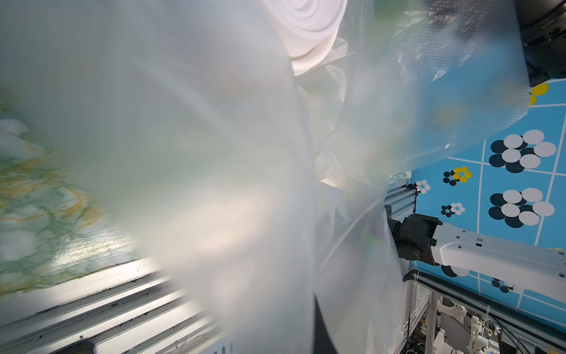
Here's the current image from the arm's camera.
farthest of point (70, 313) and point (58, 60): point (70, 313)
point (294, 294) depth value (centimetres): 7.4
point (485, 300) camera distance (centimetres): 57.9
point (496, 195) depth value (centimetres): 56.9
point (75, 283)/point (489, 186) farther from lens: point (489, 186)
